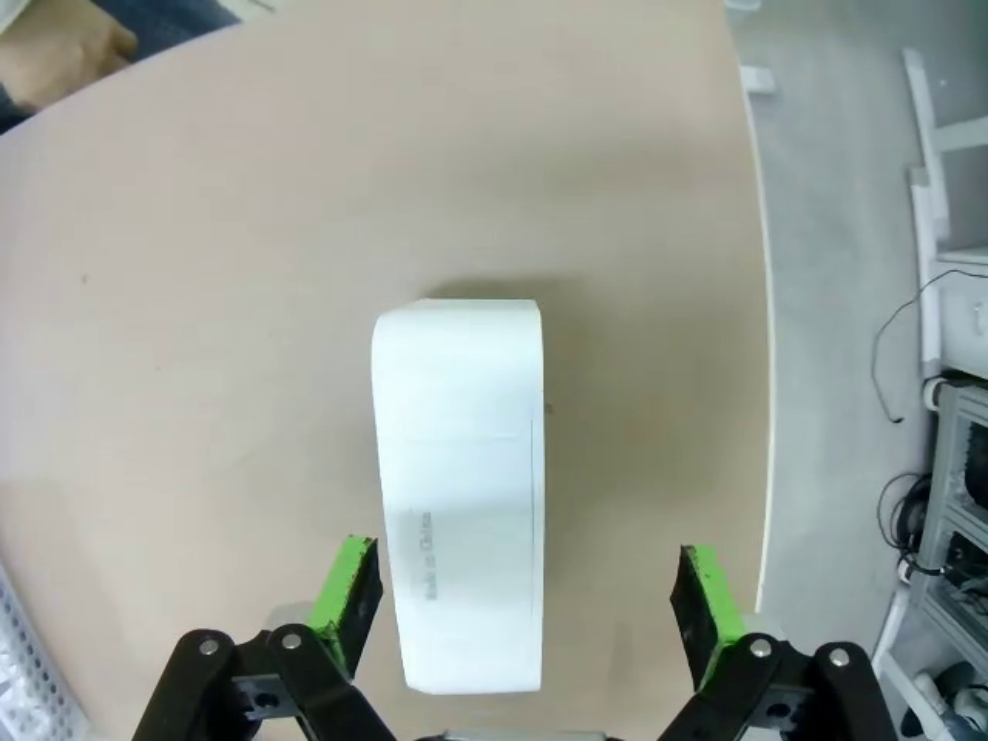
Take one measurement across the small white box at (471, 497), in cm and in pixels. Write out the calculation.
Real size ~ 4.5 cm
Edges: (383, 497), (544, 497)
Apparent size = 544 - 383 = 161 px
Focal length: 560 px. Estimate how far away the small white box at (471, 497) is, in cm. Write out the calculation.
Depth = focal length * real size / apparent size = 560 * 4.5 / 161 = 15.7 cm
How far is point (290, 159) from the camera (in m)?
0.202
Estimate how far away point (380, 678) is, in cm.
25.4
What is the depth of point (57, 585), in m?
0.258
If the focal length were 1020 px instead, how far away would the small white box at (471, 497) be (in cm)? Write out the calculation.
Depth = focal length * real size / apparent size = 1020 * 4.5 / 161 = 28.5 cm
